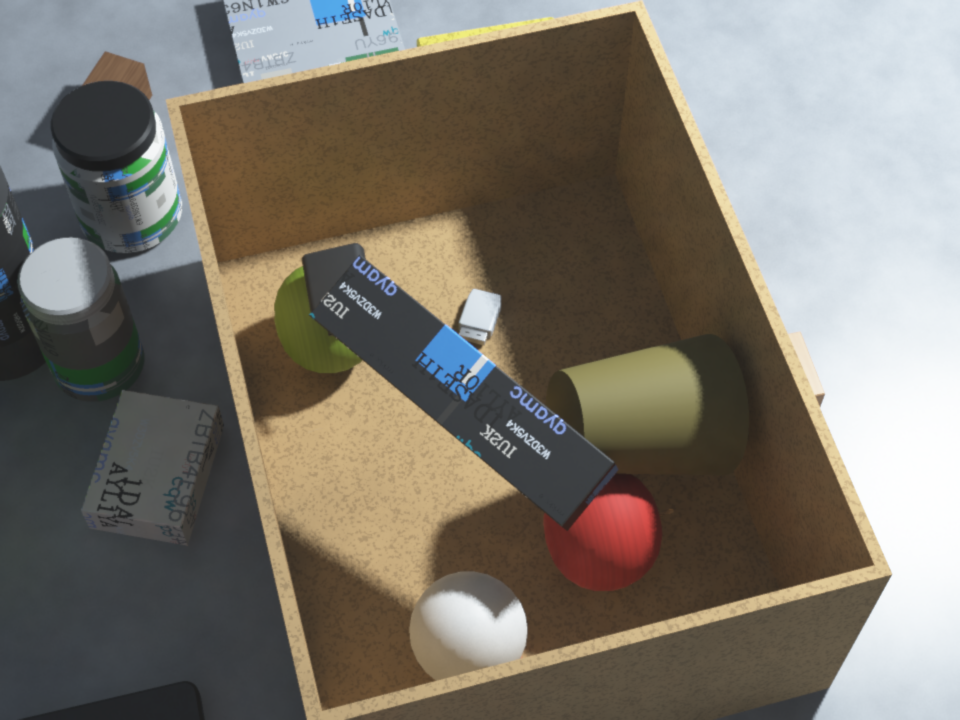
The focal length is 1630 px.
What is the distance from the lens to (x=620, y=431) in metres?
0.921

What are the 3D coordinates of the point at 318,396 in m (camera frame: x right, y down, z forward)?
(-0.105, 0.024, 1.061)

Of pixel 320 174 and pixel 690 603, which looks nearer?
pixel 690 603

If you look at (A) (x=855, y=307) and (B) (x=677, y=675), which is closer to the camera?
(B) (x=677, y=675)

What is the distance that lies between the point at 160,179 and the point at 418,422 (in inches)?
9.28

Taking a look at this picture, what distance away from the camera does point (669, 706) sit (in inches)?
35.73

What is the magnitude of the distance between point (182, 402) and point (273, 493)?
3.22 inches

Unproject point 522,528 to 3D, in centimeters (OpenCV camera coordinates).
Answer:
(2.6, 10.5, 101.4)

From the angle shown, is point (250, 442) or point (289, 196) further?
point (289, 196)

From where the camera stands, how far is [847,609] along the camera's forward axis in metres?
0.847

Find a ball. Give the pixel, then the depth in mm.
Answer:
(466, 625), 894 mm

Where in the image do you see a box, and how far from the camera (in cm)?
(464,392), 89.2 cm

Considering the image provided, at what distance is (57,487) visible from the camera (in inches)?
40.58

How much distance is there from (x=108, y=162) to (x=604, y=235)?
33.8cm

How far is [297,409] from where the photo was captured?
3.465 ft

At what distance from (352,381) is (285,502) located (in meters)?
0.096

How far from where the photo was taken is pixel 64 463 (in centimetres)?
103.9

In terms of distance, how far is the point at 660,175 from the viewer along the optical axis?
104.0cm

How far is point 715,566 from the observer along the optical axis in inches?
39.40
